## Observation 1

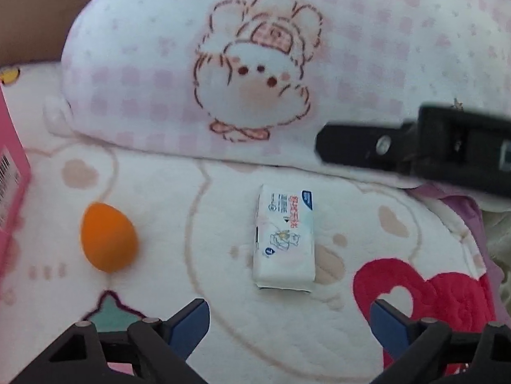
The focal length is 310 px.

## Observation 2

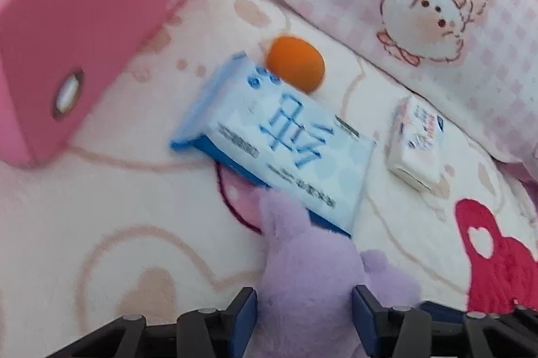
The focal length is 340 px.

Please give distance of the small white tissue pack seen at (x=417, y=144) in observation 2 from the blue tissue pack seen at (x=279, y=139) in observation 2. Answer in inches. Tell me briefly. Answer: Roughly 5.0 in in a straight line.
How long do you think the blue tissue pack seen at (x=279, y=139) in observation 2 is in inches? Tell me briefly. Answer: close to 4.7 in
